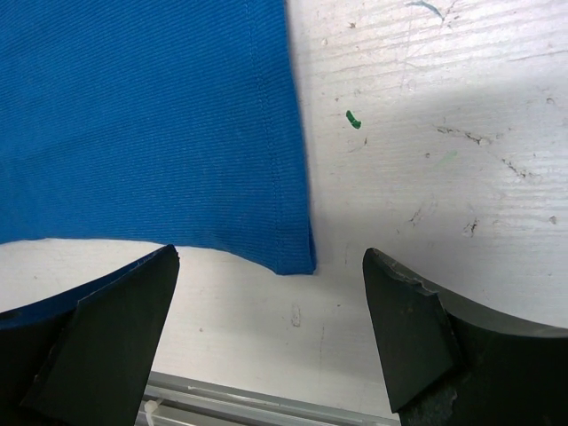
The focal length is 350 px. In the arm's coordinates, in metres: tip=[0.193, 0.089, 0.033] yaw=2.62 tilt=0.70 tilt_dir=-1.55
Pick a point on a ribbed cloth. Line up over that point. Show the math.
Ribbed cloth: at (151, 128)
Where the gripper would land: (289, 240)
Offset right in the picture ≈ -0.078 m
Offset up in the picture ≈ 0.051 m
Picture right, in the arm's axes = (cos(yaw), sin(yaw)) = (cos(2.62), sin(2.62)) = (-0.867, 0.498)
Picture up, in the arm's axes = (-sin(yaw), cos(yaw)) = (-0.498, -0.867)
Move = offset right × picture right + offset up × picture up = -0.078 × (-0.867, 0.498) + 0.051 × (-0.498, -0.867) = (0.042, -0.083) m
Goal = tip + move = (0.193, 0.089) + (0.042, -0.083) = (0.235, 0.006) m
Distance to move = √(0.042² + (-0.083)²) = 0.093 m
Already lined up (within 0.02 m)? 0.093 ≥ 0.02, so no
